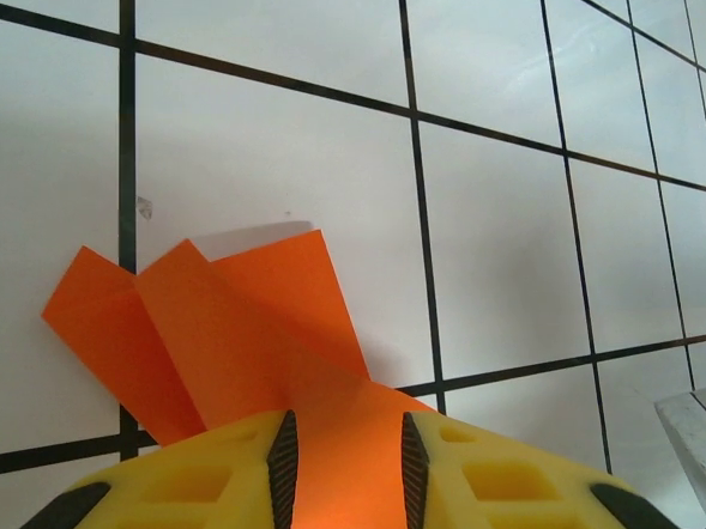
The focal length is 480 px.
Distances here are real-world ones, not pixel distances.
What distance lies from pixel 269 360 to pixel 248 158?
0.06 meters

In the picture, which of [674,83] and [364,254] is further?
[674,83]

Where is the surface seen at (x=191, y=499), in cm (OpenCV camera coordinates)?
(-2.5, 3.7, 7.3)

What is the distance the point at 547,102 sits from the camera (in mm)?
232

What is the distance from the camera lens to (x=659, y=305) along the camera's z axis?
26.8 cm

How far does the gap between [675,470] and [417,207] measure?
0.683 ft

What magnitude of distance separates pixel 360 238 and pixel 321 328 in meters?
0.03

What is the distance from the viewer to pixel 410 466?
0.09 metres

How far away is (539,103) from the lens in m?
0.23

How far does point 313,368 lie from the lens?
0.14 metres

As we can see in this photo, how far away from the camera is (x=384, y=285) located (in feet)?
0.52

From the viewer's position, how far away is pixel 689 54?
35.6cm

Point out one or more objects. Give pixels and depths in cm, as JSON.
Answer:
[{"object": "paper", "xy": [251, 317], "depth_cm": 12.8}]

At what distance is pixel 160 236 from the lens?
119 mm

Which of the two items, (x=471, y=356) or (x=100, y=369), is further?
(x=471, y=356)

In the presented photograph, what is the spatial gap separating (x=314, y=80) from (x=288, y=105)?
0.01 metres

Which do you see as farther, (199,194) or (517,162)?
(517,162)

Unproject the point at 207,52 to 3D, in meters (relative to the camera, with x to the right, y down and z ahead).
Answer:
(-0.042, -0.061, 0.134)
